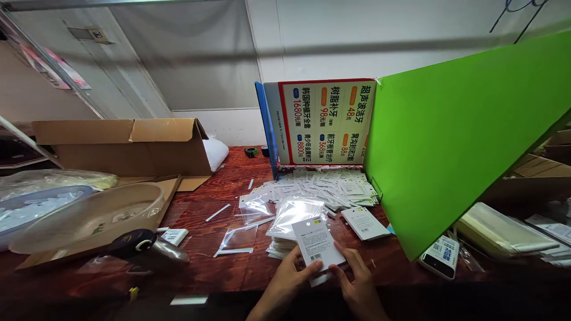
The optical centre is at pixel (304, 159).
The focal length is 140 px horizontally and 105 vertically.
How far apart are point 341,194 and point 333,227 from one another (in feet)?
0.582

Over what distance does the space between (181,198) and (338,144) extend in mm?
927

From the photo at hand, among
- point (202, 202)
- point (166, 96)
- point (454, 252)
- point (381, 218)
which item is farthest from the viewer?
point (166, 96)

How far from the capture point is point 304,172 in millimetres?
867

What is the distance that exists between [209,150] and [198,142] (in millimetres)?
216

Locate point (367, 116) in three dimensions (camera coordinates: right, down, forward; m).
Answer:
(0.315, -0.285, 0.705)

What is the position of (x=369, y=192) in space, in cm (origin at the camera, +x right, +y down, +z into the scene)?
(30.6, 20.5, 65.8)

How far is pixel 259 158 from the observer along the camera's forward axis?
1166 mm

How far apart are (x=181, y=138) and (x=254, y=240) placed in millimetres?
773

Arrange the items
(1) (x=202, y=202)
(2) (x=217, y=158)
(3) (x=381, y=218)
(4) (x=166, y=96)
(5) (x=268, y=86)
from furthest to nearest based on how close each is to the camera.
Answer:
(4) (x=166, y=96)
(2) (x=217, y=158)
(1) (x=202, y=202)
(5) (x=268, y=86)
(3) (x=381, y=218)

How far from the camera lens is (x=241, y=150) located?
1.363 metres

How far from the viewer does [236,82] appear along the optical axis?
164.3 cm

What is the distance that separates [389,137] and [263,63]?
179.5 cm

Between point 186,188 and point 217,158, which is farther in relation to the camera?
point 217,158

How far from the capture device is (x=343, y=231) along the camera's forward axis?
50.7 centimetres

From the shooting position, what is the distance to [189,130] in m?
0.759

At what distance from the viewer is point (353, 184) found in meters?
0.715

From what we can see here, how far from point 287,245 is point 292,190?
1.000ft

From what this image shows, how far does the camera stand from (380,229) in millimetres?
479

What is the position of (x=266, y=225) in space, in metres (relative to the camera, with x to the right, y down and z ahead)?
(-0.145, 0.340, 0.543)

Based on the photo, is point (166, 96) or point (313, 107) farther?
point (166, 96)

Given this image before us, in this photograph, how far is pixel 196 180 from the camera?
2.879ft

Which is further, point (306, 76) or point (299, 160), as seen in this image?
point (306, 76)
